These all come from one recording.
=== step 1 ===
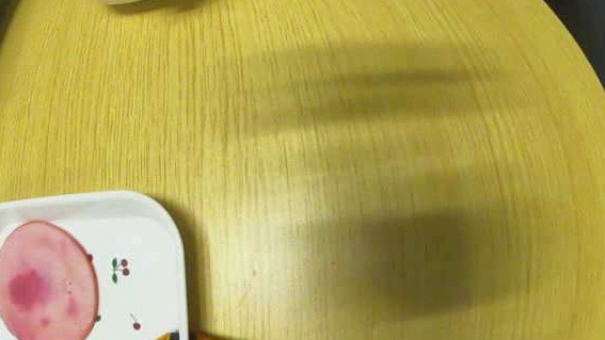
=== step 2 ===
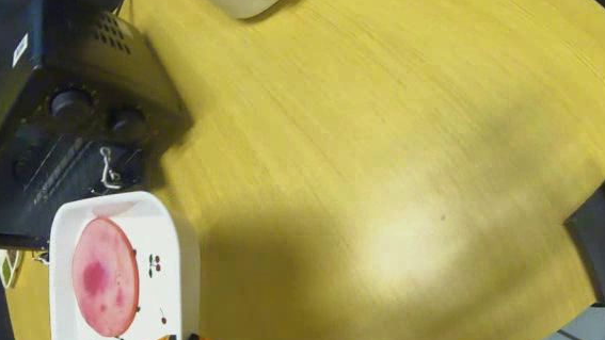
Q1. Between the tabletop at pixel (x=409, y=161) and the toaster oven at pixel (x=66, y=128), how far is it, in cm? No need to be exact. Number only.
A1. 30

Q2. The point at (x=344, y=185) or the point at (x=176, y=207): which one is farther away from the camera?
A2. point at (x=176, y=207)

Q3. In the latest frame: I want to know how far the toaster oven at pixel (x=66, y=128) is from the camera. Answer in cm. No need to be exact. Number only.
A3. 27

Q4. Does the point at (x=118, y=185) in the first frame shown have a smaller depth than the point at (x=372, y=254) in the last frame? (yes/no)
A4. Yes.

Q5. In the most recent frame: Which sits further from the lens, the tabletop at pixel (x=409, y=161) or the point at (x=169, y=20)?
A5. point at (x=169, y=20)

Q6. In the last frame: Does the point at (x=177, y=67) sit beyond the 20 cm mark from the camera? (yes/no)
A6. Yes.

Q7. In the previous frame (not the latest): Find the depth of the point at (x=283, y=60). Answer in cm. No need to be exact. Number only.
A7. 17

